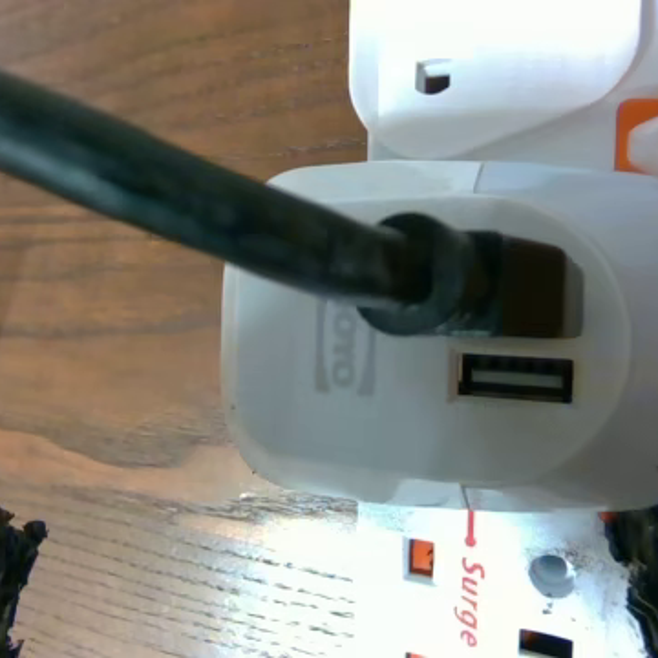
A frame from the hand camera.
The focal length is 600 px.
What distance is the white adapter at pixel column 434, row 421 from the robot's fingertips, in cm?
roughly 3.4 cm

